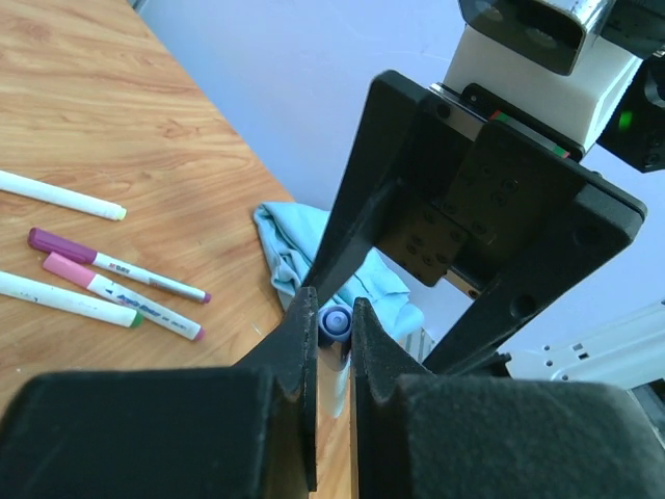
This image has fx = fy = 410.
Input: For the spot at (371, 92) and the spot at (86, 96), whose distance to the camera is larger?
Output: The spot at (86, 96)
Input: For the spot at (30, 318) and the spot at (431, 71), whose distance to the camera is larger?
Output: The spot at (431, 71)
Input: For the spot at (11, 387) and the spot at (555, 86), whose distance to the camera is larger?
Output: The spot at (11, 387)
Input: Please compute the straight-line distance between the spot at (555, 86) and the spot at (30, 318). No need to be exact.
Output: ~297 mm
